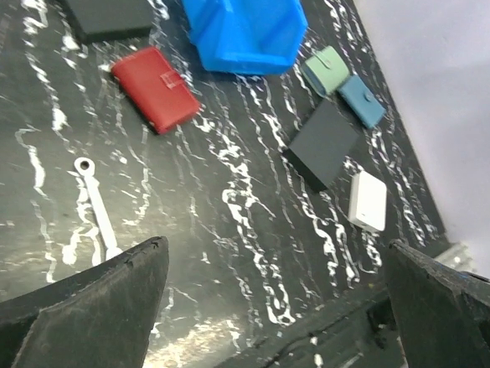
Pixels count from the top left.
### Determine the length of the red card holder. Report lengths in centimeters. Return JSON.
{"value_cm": 10.9}

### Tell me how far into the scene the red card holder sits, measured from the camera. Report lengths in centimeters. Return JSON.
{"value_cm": 48.2}

